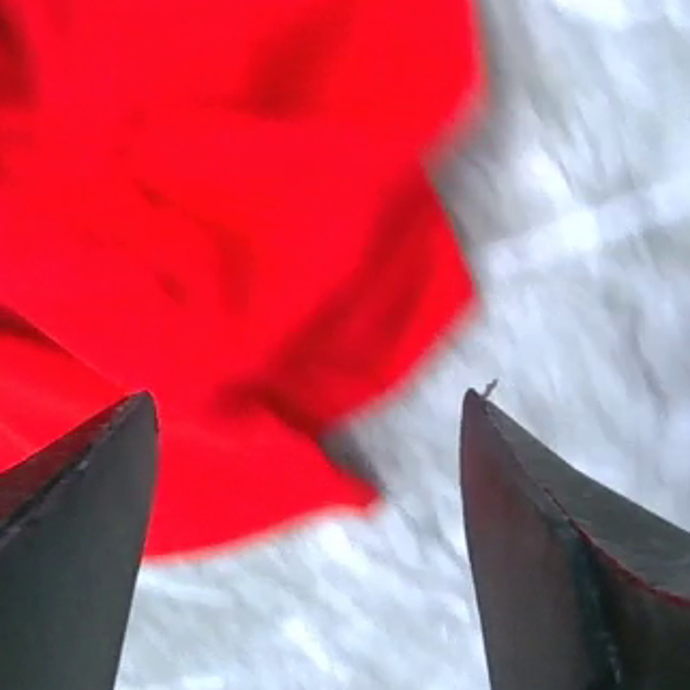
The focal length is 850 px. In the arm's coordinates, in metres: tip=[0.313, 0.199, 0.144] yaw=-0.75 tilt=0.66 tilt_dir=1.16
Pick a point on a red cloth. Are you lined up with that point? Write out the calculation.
Red cloth: at (110, 73)
Spot straight below the gripper: (416, 277)
Gap right in the image: about -0.075 m
Gap up in the image: about 0.060 m
Image right, in the arm's axes = (cos(yaw), sin(yaw)) = (cos(-0.75), sin(-0.75)) = (0.732, -0.682)
Image up, in the arm's axes = (-sin(yaw), cos(yaw)) = (0.682, 0.732)
Move = gap right * image right + gap up * image up = -0.075 * (0.732, -0.682) + 0.060 * (0.682, 0.732) = (-0.014, 0.095) m
Goal = tip + move = (0.313, 0.199) + (-0.014, 0.095) = (0.299, 0.294) m
Length of the move = sqrt((-0.014)^2 + 0.095^2) = 0.096 m
Lined up (within 0.02 m)? 0.096 >= 0.02, so no
